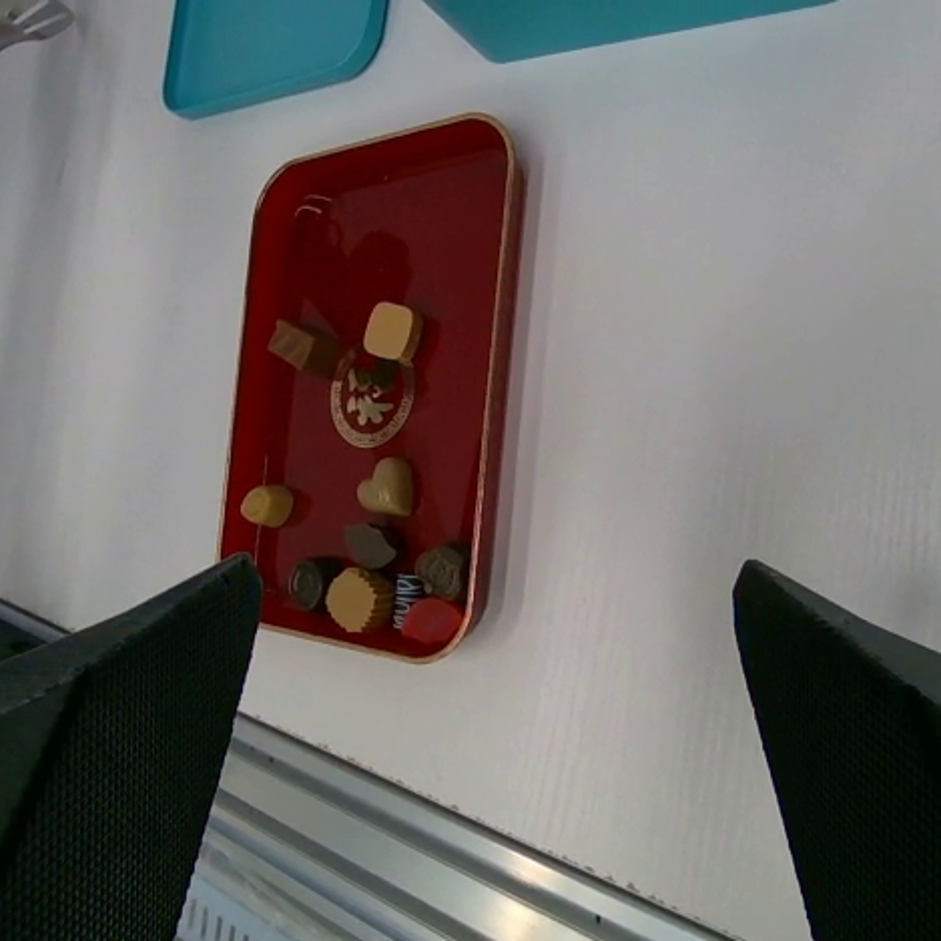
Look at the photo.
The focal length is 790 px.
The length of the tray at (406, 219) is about 238 millimetres.
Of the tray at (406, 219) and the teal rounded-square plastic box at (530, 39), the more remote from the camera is the tray.
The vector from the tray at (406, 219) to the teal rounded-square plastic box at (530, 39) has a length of 99 millimetres.
